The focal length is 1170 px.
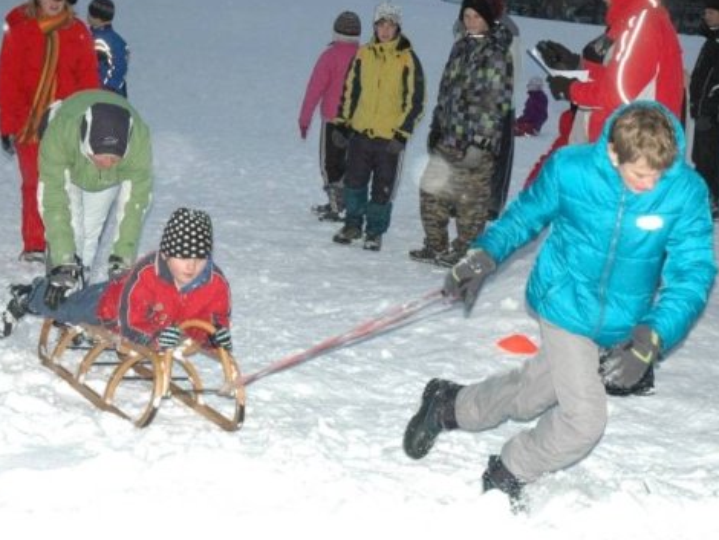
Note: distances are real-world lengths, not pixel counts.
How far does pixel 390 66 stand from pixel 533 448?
15.7ft

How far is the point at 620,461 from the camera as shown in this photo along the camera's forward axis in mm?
5261

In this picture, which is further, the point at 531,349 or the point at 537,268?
the point at 531,349

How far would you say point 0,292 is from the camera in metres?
7.35

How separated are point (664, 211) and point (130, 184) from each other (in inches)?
128

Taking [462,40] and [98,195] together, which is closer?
[98,195]

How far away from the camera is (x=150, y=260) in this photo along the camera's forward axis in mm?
5298

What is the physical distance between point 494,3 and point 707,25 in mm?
3807

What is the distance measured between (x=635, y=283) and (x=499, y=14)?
4.23m

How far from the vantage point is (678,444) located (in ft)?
18.2

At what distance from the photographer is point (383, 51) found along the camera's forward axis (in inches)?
341

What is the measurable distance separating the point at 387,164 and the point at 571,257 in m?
4.58

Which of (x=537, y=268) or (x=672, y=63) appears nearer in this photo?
(x=537, y=268)

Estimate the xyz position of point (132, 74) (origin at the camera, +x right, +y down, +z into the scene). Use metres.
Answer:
(-3.90, -3.36, 20.11)

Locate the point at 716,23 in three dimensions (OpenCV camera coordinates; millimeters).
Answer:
(3359, -2316, 10916)

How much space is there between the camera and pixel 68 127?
6.27m

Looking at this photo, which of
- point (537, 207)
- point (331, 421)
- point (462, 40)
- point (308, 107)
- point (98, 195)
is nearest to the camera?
point (537, 207)

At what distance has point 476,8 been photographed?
798 cm

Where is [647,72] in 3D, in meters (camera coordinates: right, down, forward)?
(1.66, -1.14, 6.70)

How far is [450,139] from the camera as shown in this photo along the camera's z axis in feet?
27.2

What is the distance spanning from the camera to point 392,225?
1037cm

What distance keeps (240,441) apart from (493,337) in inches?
95.4

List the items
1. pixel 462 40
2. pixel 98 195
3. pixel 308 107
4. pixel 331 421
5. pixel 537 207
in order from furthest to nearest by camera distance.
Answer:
pixel 308 107, pixel 462 40, pixel 98 195, pixel 331 421, pixel 537 207
